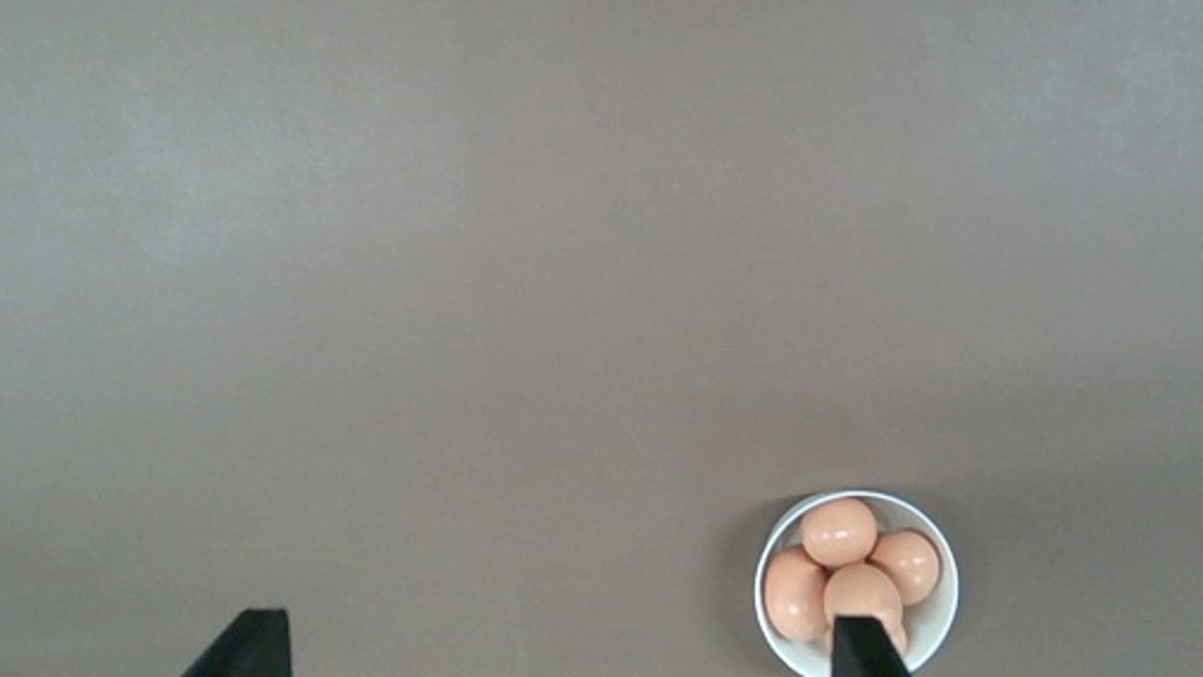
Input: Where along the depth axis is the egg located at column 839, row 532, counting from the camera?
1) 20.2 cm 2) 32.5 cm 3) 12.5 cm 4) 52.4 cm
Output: 4)
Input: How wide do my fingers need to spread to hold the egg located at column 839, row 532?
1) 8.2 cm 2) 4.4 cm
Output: 2)
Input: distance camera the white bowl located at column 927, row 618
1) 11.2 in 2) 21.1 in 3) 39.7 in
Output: 2)
